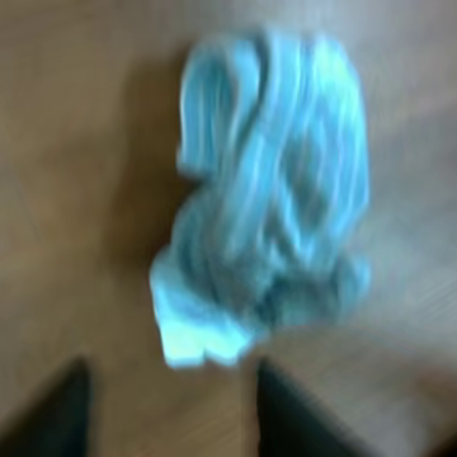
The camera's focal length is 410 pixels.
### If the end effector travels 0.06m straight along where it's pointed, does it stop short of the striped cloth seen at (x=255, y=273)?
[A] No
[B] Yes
[B]

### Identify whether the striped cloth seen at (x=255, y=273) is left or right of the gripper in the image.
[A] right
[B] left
[A]

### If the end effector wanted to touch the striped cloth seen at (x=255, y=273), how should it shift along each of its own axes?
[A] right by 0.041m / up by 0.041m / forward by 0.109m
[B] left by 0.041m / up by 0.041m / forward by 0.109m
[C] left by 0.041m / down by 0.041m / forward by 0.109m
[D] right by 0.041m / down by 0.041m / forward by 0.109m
[D]

